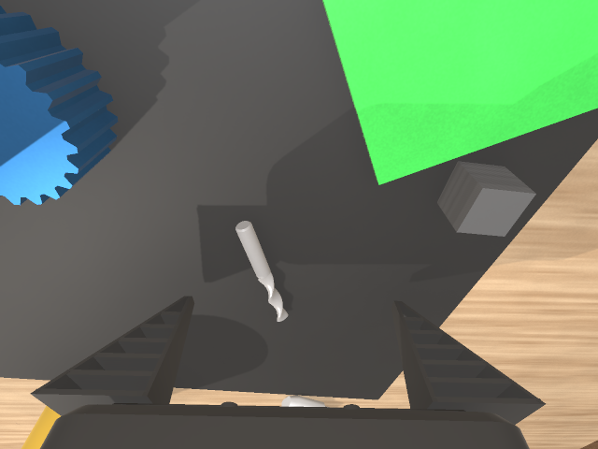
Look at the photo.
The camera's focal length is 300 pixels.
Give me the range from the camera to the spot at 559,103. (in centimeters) 8.4
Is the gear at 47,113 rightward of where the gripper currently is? No.
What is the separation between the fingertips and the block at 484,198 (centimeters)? 8.3
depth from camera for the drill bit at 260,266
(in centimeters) 12.1
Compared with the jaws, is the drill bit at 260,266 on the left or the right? left
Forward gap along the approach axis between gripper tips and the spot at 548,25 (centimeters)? 0.8
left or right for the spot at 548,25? right
